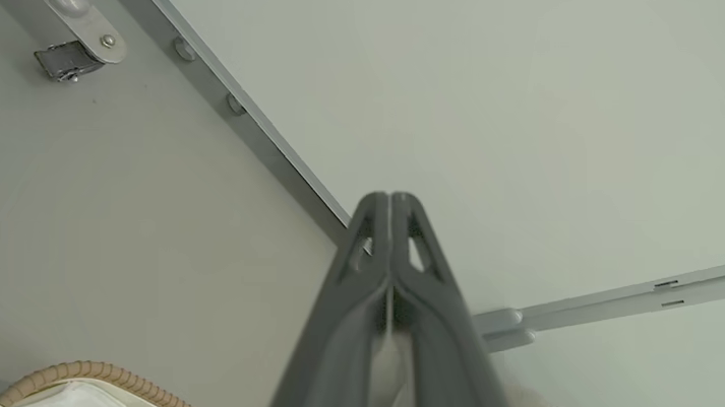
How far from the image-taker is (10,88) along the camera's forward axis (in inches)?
19.39

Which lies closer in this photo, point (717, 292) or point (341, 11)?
point (341, 11)

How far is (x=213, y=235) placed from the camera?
0.66 meters

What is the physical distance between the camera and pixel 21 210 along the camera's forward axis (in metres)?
0.47

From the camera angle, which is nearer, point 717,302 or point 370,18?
point 370,18

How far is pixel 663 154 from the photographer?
0.62 m

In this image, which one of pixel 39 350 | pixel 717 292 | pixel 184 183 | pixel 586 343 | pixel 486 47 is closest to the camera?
pixel 39 350

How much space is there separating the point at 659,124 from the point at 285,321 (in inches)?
22.14

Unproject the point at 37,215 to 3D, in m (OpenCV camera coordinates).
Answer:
(-0.315, 0.012, 0.484)

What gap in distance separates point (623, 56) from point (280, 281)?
0.54 metres

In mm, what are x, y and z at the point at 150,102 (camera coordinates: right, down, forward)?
(-270, -132, 637)

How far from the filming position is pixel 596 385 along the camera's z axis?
1001mm

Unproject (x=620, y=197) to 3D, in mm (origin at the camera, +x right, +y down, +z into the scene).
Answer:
(361, -9, 676)

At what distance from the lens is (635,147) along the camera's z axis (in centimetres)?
61.9

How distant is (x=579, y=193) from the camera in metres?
0.68

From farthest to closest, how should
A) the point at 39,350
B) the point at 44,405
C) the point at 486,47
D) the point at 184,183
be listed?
the point at 184,183 → the point at 486,47 → the point at 39,350 → the point at 44,405

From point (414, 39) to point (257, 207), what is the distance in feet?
1.13

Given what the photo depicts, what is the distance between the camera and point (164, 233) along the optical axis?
1.966 feet

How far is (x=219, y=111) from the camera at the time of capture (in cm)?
74.0

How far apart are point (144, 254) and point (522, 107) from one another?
48.3cm

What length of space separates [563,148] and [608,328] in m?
0.42

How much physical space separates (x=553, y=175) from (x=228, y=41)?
0.47m

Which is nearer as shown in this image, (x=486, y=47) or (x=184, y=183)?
(x=486, y=47)
